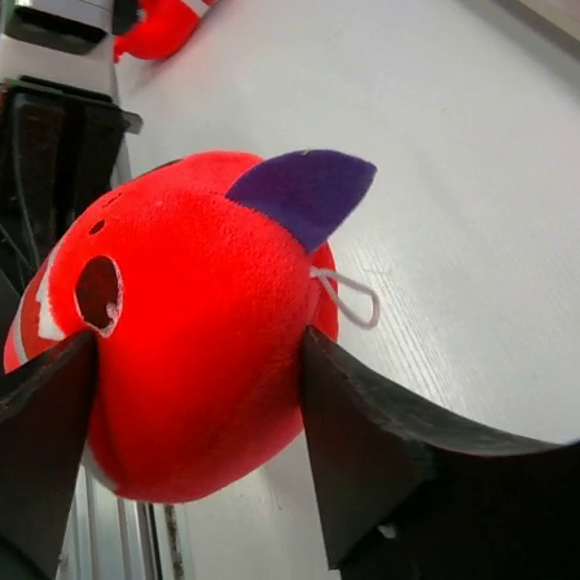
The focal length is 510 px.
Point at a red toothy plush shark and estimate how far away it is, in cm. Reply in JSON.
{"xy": [189, 266], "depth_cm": 13.3}
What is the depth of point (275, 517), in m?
0.383
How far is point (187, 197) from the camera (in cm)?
14.0
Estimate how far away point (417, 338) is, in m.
0.404
